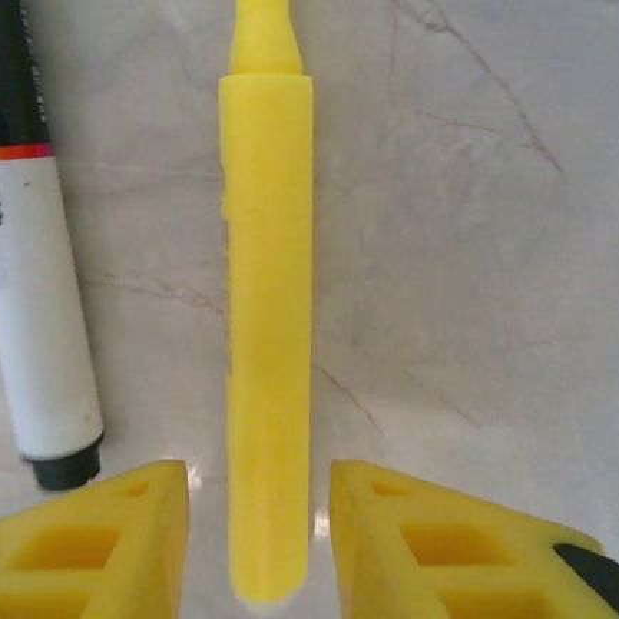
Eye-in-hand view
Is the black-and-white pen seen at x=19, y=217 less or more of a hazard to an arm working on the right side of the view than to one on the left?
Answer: less
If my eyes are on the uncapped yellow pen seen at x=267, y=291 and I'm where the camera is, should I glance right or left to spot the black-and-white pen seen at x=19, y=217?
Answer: left
